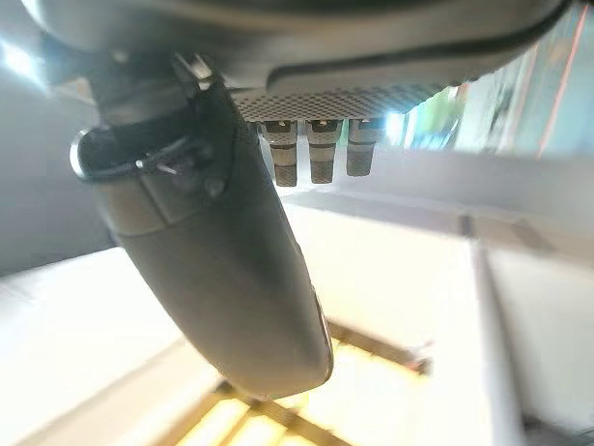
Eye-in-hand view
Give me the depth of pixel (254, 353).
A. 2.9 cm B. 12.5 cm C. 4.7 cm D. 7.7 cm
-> D.
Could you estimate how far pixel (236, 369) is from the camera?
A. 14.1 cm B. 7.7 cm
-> B.
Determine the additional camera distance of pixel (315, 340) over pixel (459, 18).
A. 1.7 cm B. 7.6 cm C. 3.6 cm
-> C.
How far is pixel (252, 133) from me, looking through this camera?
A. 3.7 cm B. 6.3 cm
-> B.
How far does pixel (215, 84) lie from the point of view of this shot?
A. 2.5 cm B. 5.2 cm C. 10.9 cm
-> B.
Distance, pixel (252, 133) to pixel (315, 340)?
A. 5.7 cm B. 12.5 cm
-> A.
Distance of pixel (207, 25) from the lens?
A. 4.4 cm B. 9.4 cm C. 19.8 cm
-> A.
